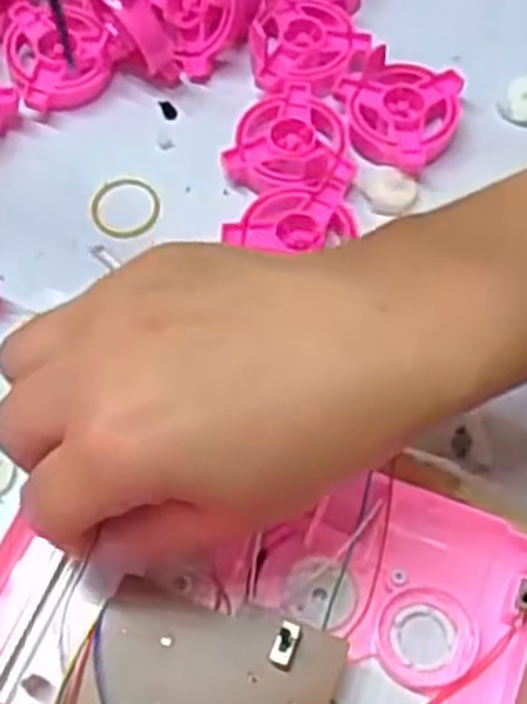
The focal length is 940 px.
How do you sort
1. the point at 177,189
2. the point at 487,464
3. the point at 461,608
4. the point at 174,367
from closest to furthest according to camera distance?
1. the point at 174,367
2. the point at 461,608
3. the point at 487,464
4. the point at 177,189

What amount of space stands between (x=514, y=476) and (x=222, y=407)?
16.4 centimetres

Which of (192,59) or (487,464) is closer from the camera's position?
(487,464)

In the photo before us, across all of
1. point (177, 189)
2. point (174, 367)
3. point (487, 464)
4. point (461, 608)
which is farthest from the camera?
point (177, 189)

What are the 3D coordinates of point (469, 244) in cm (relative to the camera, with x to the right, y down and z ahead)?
(5.3, -2.8, 24.6)

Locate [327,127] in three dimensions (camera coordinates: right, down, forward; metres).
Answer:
(0.028, -0.098, 0.416)

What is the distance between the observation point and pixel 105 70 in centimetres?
42.3

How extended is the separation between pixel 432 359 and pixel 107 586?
0.13 meters

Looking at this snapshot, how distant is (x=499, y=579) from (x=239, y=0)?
0.27m

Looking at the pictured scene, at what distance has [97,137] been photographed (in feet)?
1.37

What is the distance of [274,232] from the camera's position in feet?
1.25

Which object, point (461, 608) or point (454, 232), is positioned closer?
point (454, 232)

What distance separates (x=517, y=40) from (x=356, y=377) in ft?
0.92

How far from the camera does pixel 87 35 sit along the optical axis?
429 millimetres

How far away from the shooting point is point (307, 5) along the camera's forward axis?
1.436 ft

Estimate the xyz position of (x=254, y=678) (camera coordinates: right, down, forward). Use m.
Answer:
(-0.003, 0.097, 0.279)

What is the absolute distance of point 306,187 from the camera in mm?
392

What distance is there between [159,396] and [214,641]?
97mm

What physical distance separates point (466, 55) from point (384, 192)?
90 millimetres

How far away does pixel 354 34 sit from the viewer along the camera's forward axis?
43.1cm

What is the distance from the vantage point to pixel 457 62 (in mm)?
444

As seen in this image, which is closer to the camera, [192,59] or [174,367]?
[174,367]

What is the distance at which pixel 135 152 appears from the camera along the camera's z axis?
415 millimetres
